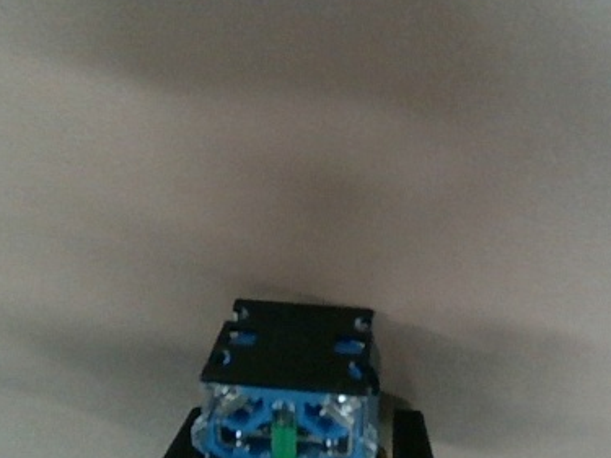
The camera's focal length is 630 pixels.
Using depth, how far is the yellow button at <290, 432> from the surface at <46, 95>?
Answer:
About 0.082 meters
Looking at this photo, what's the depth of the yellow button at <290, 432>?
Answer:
About 0.126 meters
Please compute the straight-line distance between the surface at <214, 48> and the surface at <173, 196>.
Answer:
About 0.033 meters
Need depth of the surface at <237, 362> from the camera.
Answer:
About 0.128 meters
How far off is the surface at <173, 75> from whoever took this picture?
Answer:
About 0.122 meters
